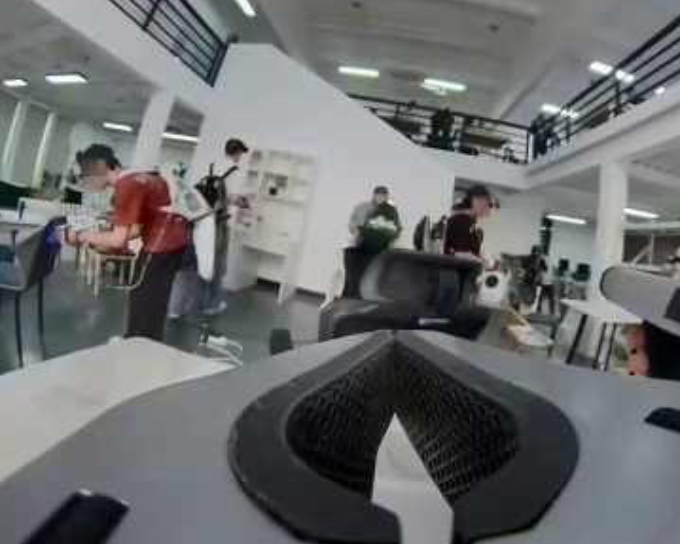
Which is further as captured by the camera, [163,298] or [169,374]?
[163,298]

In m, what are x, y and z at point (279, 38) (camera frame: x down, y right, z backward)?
(-4.949, -1.542, -4.936)

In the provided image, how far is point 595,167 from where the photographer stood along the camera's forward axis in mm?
2589

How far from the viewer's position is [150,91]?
10.707 ft

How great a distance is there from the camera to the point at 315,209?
3768mm

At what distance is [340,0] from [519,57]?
4505 millimetres

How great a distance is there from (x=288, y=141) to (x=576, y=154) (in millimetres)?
4051

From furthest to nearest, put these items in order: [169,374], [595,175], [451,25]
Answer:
1. [451,25]
2. [595,175]
3. [169,374]

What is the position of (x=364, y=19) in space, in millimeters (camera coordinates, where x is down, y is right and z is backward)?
(-5667, 376, -4883)

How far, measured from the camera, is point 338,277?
12.511 feet

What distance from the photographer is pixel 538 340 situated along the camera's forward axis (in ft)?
6.137

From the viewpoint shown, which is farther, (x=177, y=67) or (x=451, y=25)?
(x=451, y=25)

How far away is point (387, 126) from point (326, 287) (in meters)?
2.372

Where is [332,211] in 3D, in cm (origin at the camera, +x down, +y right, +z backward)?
(-79.2, -11.0, -376.1)

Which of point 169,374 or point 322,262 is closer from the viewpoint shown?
point 169,374

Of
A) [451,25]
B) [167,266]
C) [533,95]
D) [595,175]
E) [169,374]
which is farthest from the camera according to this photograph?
[533,95]

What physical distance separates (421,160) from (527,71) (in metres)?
4.213

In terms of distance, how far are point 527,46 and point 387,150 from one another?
4803mm

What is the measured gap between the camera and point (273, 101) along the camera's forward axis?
361.8 centimetres

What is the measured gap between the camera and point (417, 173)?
11.852ft

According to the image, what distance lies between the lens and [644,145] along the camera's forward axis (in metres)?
1.700

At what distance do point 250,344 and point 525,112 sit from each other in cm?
884.5

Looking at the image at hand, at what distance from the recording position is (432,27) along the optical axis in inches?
181.28
